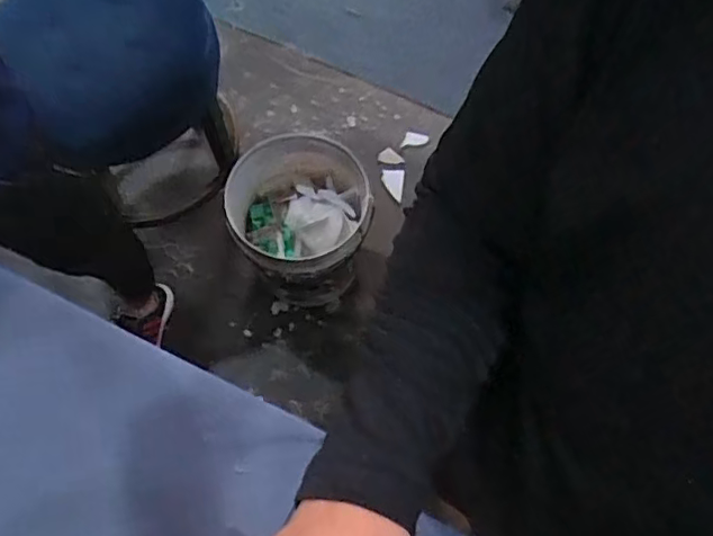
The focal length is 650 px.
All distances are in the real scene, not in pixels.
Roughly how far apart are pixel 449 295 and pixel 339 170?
1123mm

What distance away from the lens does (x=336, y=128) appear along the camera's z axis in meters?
1.744

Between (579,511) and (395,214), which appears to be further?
(395,214)

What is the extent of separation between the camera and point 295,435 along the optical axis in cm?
74.7

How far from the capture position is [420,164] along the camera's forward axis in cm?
170.4

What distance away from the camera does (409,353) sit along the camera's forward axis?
0.381 metres

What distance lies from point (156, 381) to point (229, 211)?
67.6cm

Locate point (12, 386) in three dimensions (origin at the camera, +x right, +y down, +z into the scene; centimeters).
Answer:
(-40.7, 14.0, 77.3)

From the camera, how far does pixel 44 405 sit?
77.0 cm

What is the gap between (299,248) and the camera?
1460 millimetres

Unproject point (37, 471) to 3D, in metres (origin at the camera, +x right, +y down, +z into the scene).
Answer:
(-0.365, 0.233, 0.748)

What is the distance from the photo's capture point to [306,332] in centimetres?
159.9

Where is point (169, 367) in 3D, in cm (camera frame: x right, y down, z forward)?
(-22.5, 12.0, 78.4)

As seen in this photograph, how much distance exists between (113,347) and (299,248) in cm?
70.6

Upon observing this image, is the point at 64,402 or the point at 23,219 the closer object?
the point at 64,402

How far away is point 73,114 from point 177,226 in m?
0.476

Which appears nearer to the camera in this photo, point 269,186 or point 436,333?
point 436,333

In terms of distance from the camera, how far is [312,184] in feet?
4.865

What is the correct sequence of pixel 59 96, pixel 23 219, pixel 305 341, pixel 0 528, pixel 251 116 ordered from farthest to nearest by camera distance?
pixel 251 116 → pixel 305 341 → pixel 59 96 → pixel 23 219 → pixel 0 528

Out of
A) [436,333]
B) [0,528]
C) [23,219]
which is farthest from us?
[23,219]

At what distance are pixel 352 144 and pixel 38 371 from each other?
3.628 ft

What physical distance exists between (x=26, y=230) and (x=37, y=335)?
0.782ft

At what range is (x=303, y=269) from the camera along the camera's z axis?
134.9cm
